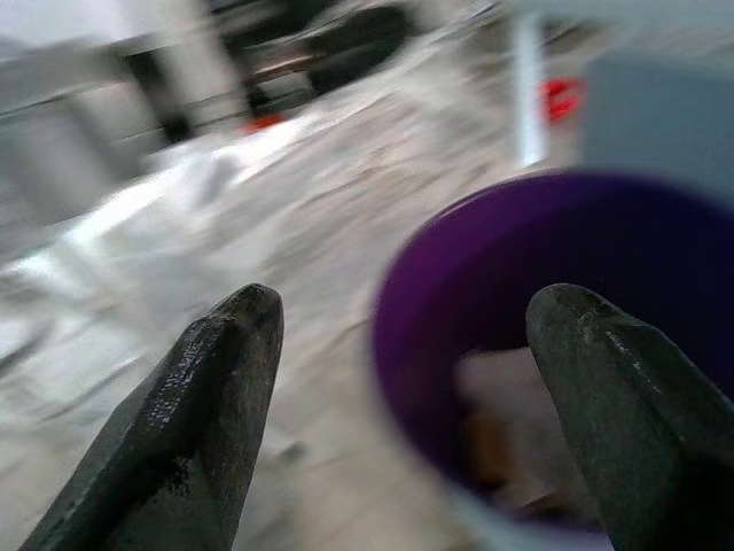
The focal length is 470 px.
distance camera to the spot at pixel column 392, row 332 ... 14.3 inches
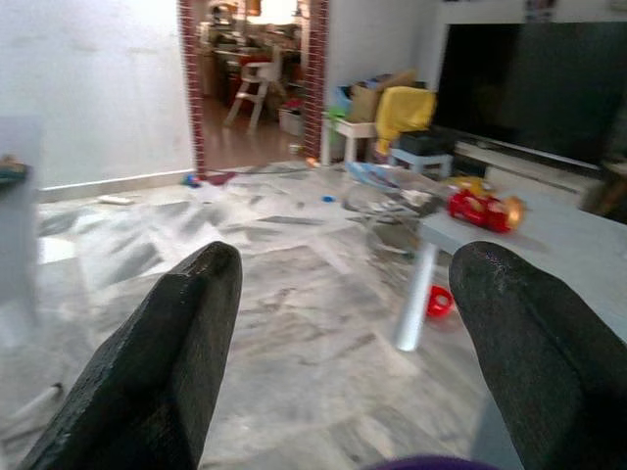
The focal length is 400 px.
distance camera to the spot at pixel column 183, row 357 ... 2.4 inches
